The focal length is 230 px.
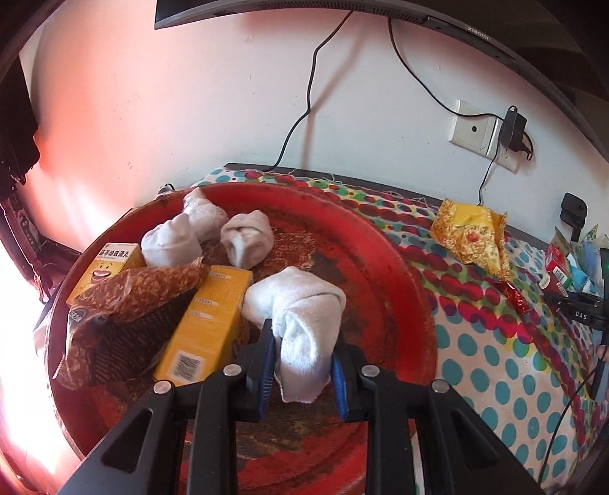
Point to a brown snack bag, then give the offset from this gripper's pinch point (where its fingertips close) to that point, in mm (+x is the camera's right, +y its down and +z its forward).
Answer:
[126,308], offset (-93, -10, -33)

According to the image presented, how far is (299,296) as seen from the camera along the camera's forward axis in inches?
4.15

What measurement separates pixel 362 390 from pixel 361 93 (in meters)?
0.41

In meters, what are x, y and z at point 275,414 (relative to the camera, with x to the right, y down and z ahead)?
(-0.016, 0.099, 0.129)

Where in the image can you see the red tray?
[403, 281]

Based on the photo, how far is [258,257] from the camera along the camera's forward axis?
0.715 ft

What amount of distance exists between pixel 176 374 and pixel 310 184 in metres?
0.34

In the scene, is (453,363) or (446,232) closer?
(453,363)

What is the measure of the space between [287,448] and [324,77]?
0.47 metres

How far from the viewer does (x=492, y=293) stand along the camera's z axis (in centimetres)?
21.0

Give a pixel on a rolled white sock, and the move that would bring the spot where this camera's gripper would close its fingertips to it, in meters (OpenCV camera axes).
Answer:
(300, 327), offset (0.000, -0.008, -0.037)

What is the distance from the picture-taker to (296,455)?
0.355ft

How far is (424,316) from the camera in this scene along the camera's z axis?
148mm

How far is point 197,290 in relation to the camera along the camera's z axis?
132mm

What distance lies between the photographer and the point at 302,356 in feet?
0.30

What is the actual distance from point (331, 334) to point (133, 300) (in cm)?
10.6

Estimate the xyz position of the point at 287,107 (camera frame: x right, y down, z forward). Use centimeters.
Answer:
(-2.4, -27.4, 34.9)

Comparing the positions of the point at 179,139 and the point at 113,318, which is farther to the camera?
the point at 179,139

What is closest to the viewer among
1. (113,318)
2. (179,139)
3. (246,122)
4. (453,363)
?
(113,318)

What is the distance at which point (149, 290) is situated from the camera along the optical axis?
0.11 metres
